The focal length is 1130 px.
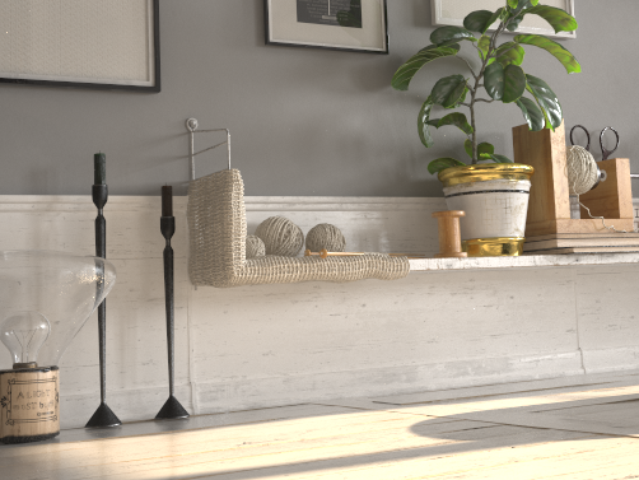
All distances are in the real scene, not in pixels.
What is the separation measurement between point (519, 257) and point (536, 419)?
97 centimetres

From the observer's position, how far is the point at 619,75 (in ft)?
13.0

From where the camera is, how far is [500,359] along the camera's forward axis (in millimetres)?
3630

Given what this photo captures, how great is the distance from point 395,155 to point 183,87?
0.71 meters

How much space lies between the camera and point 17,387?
8.72 feet

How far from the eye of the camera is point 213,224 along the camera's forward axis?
9.84ft

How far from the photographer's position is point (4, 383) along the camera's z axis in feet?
8.73

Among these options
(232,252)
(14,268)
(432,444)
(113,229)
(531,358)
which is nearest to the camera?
(432,444)

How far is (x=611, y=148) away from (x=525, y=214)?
733 millimetres

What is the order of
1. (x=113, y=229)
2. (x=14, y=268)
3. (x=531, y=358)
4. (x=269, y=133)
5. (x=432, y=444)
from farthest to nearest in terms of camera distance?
(x=531, y=358), (x=269, y=133), (x=113, y=229), (x=14, y=268), (x=432, y=444)

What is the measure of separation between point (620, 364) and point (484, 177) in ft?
3.23

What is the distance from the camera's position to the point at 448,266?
3.23m

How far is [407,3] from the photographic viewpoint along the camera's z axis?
3593mm

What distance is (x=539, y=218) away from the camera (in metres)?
3.54

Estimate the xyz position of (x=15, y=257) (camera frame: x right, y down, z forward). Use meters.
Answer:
(-0.66, 0.04, 2.57)

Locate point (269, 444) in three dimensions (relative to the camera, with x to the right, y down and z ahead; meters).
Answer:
(-0.10, 0.41, 2.32)

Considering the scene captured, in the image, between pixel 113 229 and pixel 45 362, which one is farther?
pixel 113 229

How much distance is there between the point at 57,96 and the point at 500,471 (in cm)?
180

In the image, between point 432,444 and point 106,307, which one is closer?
point 432,444

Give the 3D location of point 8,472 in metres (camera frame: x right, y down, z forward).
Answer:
(-0.56, 0.42, 2.15)

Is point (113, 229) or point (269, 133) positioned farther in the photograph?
point (269, 133)

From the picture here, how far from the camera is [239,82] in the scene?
10.9 feet

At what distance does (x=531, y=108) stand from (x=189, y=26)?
3.38 ft
